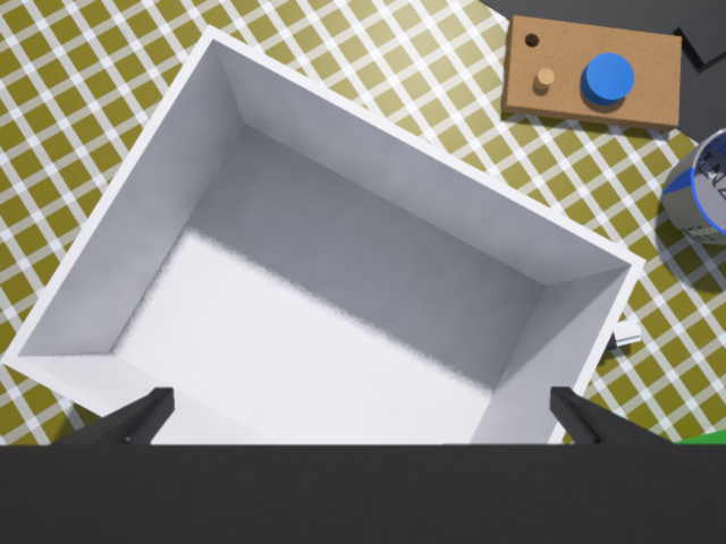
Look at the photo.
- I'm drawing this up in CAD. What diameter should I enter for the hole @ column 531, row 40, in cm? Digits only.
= 0.8
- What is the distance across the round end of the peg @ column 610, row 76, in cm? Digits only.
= 2.7
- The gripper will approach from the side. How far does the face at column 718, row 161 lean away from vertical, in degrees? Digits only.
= 90
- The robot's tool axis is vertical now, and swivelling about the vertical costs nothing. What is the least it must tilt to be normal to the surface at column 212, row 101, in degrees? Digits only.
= 90
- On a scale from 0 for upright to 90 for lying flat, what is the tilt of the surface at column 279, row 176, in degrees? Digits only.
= 90
